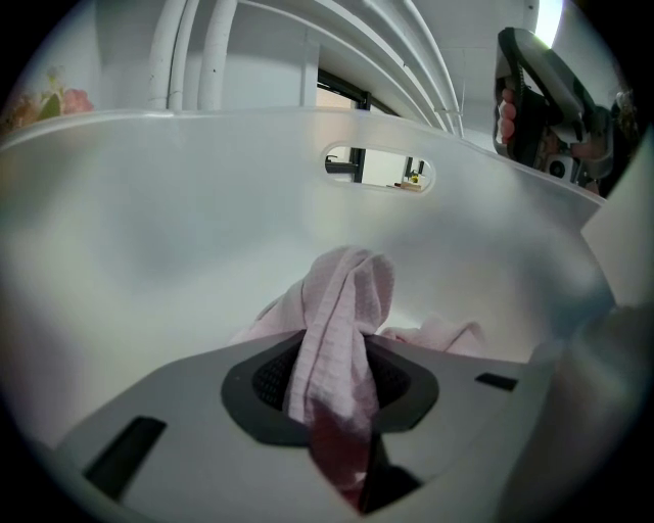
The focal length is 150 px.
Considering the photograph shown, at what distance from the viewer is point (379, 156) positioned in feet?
6.20

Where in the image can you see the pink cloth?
(353,290)

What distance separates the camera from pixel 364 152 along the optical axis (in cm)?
152.8
